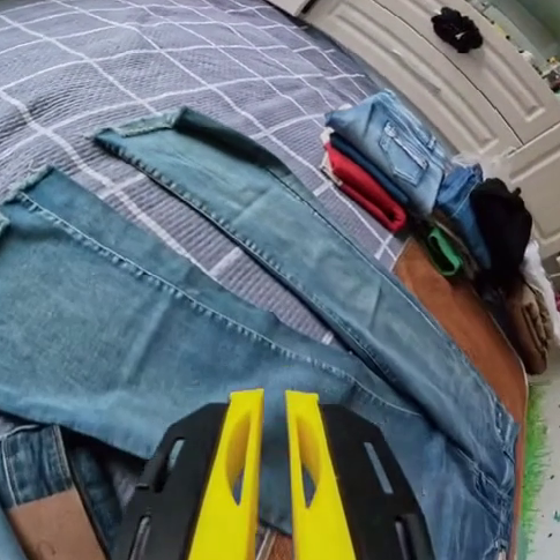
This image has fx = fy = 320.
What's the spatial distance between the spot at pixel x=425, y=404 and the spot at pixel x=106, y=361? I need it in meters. approx. 0.498 meters
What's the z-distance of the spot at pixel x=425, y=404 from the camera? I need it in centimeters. approx. 50.3 centimeters
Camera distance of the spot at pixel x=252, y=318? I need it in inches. approx. 16.2 inches
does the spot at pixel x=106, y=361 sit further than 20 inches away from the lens no
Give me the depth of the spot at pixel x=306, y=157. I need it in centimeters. approx. 73.7 centimeters
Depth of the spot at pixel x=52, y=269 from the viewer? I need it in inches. approx. 12.4 inches
